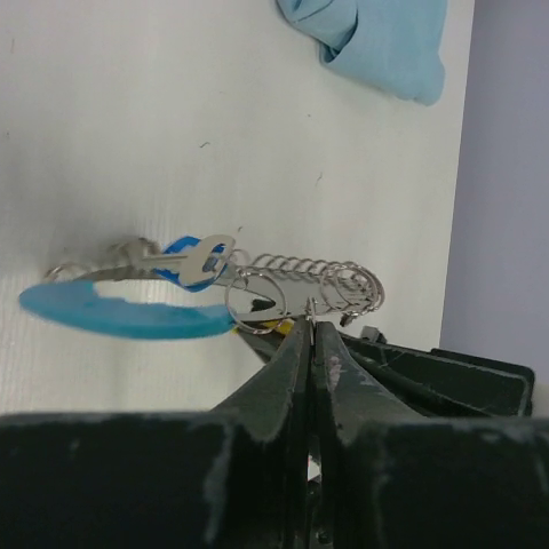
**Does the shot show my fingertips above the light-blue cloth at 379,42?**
No.

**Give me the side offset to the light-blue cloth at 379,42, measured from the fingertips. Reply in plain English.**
To be in line with the light-blue cloth at 379,42, the fingertips should slide 6.0 cm to the right.

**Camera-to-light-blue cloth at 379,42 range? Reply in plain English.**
The estimated depth of the light-blue cloth at 379,42 from the camera is 40.6 cm.

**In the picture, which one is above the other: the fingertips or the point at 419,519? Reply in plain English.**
In the picture, the fingertips are above the point at 419,519.

